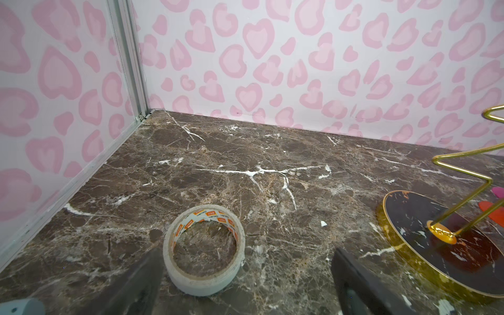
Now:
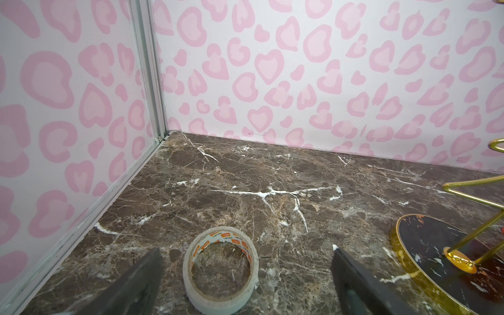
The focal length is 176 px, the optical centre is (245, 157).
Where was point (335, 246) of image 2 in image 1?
[323, 223]
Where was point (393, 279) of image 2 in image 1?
[378, 252]
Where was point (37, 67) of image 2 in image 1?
out of view
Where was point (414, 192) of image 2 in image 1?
[400, 171]
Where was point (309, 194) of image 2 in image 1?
[298, 172]
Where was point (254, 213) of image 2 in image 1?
[242, 192]
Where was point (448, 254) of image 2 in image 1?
[431, 227]
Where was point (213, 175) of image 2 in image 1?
[198, 154]
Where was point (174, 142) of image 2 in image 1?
[156, 120]
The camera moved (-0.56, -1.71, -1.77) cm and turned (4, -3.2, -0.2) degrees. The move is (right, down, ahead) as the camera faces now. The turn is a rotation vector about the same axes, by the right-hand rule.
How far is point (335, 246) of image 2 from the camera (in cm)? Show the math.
Match in image 1: (323, 223)
Lens distortion: small, but non-square pixels can throw off triangulation
Depth by eye ≈ 27.6 cm
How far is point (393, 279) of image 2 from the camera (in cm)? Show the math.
Match in image 1: (378, 252)
Lens distortion: small, but non-square pixels can throw off triangulation
Depth by eye ≈ 24.5 cm
